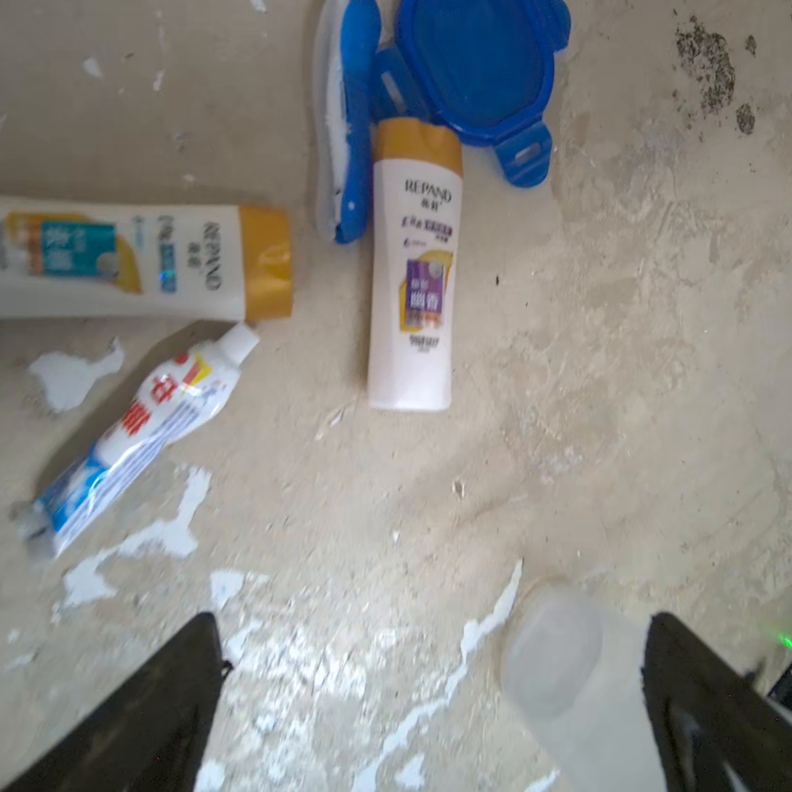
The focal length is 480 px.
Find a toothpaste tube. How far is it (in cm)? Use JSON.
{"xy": [188, 386], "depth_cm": 18.4}
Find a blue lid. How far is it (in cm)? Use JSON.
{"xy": [482, 27], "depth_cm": 24.2}
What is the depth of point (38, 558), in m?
0.177
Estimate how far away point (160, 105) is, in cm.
19.3
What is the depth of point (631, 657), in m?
0.285
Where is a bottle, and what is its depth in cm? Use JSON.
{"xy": [416, 175], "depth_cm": 20.8}
